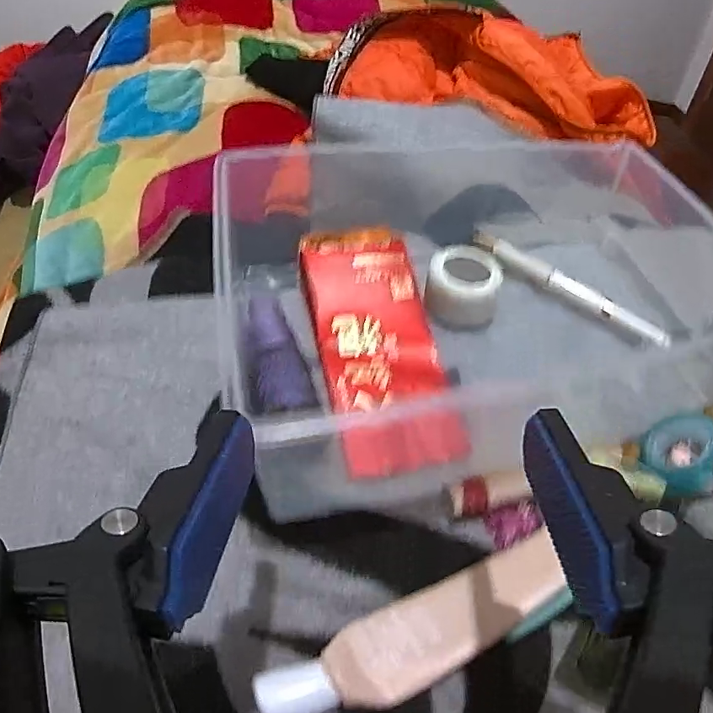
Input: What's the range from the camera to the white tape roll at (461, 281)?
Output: Close to 27.0 centimetres.
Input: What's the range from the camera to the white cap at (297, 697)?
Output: Close to 11.9 centimetres.
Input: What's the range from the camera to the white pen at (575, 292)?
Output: Close to 28.6 centimetres.
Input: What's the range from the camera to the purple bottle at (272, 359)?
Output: Close to 21.2 centimetres.
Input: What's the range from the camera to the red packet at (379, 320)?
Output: Close to 24.6 centimetres.
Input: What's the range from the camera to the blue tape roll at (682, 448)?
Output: Close to 19.9 centimetres.
